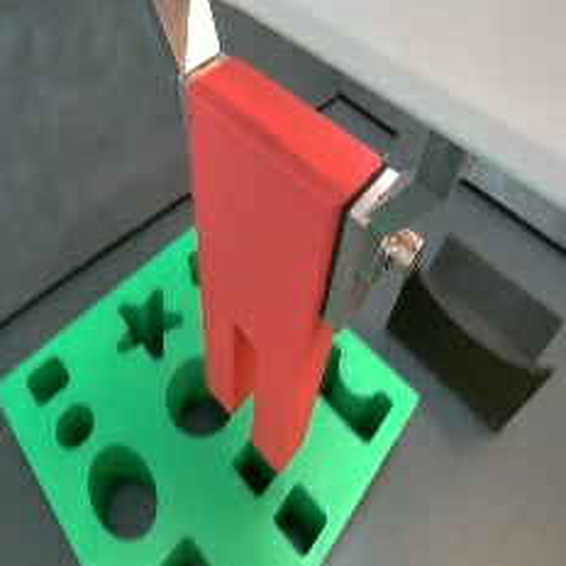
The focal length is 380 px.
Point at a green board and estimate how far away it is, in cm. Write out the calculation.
Position in the image: (113, 403)
Edge pixels: (37, 353), (332, 540)
Size in pixels = √((332 − 37)² + (540 − 353)²) = 349 px
Actual size ≈ 24.1 cm
Distance = focal length × actual size / size in pixels = 380 × 24.1 / 349 = 26.2 cm
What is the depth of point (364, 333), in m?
0.383
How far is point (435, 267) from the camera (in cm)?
40.9
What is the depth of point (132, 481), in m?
0.303
